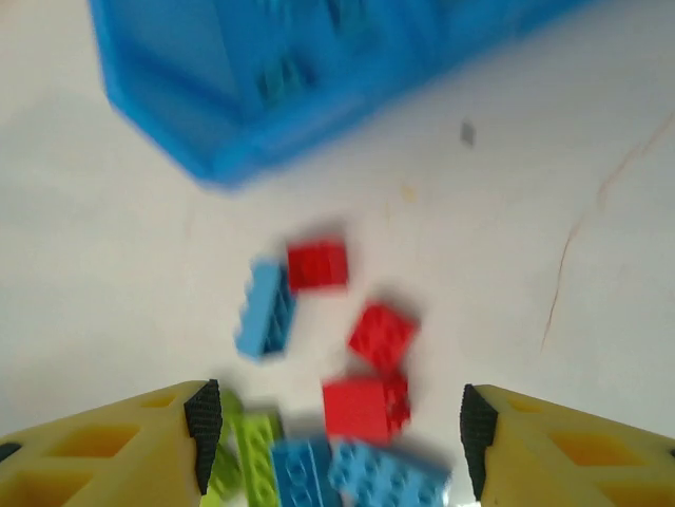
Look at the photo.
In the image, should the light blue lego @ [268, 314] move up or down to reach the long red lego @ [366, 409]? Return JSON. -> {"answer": "down"}
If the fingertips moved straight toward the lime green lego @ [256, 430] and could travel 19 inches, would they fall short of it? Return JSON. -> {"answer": false}
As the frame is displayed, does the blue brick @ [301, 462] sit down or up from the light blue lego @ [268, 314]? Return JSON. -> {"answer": "down"}
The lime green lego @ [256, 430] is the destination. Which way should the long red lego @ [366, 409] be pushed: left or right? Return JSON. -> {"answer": "left"}
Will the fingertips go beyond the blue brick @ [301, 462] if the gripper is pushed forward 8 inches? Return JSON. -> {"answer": true}
